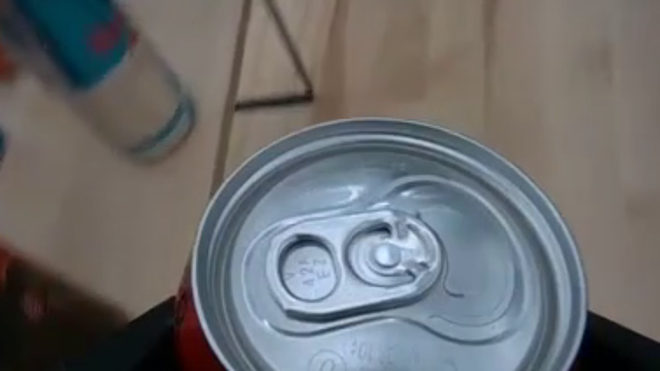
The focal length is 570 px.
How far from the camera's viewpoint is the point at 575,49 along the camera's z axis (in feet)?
1.504

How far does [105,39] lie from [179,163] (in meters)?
0.082

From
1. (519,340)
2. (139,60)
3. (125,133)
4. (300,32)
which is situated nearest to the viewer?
(519,340)

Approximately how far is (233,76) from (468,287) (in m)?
0.277

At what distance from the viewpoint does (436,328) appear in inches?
3.09

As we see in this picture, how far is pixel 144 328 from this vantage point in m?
0.086

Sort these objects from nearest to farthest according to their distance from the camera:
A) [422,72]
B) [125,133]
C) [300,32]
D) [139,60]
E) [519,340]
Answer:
[519,340] < [139,60] < [125,133] < [422,72] < [300,32]

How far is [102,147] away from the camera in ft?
1.089

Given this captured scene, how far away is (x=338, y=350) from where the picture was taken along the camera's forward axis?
0.253 ft

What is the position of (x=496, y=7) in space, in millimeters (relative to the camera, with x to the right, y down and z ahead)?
(142, -151, 501)

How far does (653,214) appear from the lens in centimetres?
37.8

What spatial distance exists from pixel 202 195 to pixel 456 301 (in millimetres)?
231

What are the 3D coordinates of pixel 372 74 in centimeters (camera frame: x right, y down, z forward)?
(3.6, -9.5, 50.1)

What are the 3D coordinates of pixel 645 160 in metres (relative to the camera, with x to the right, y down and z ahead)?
(0.218, -0.017, 0.399)

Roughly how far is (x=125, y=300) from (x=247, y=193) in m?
0.213

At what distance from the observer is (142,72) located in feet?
0.892

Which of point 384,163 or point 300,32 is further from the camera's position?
point 300,32

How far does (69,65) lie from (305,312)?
210 millimetres

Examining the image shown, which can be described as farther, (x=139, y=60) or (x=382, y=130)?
(x=139, y=60)

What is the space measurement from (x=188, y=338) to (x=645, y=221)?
1.220 ft

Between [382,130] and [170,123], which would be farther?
[170,123]

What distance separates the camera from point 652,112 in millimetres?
415

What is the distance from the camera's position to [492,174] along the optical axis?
0.301 feet
